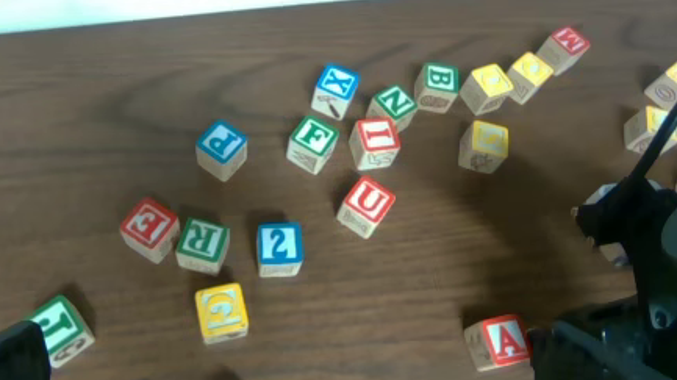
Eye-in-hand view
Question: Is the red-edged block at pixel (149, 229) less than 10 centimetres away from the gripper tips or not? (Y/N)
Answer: N

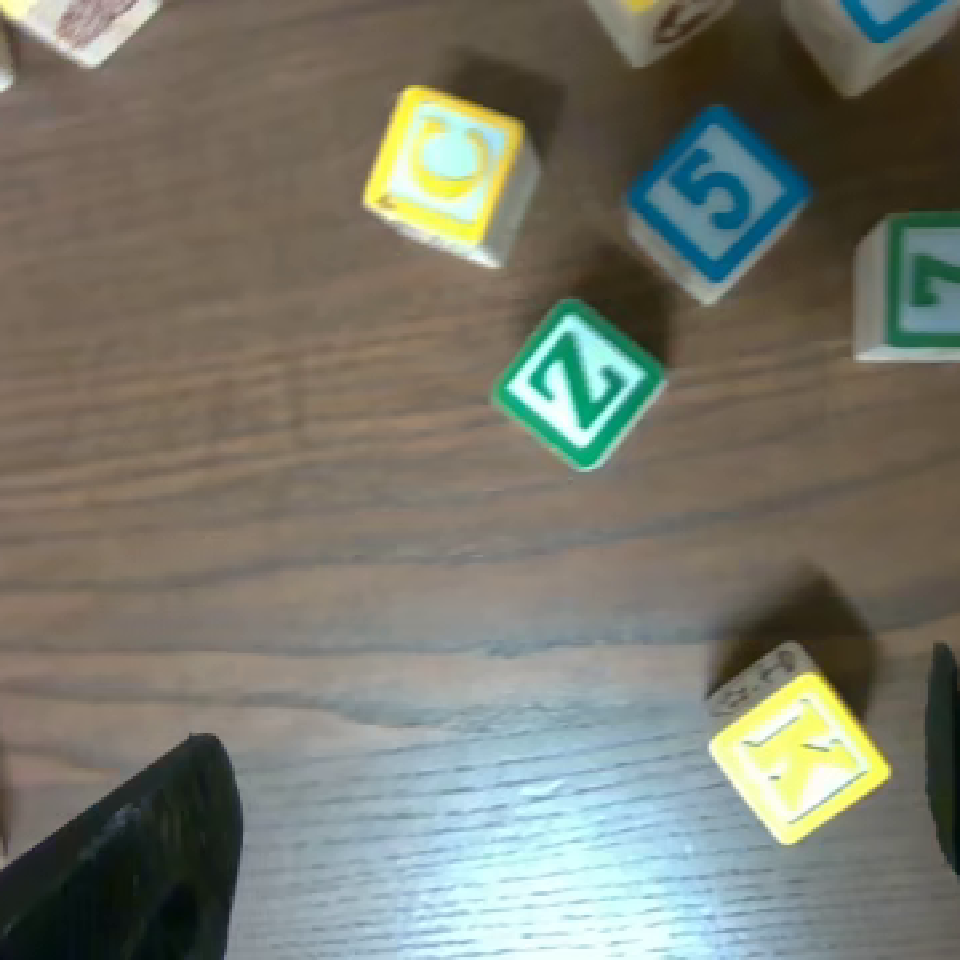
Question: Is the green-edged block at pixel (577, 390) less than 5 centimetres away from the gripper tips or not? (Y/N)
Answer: N

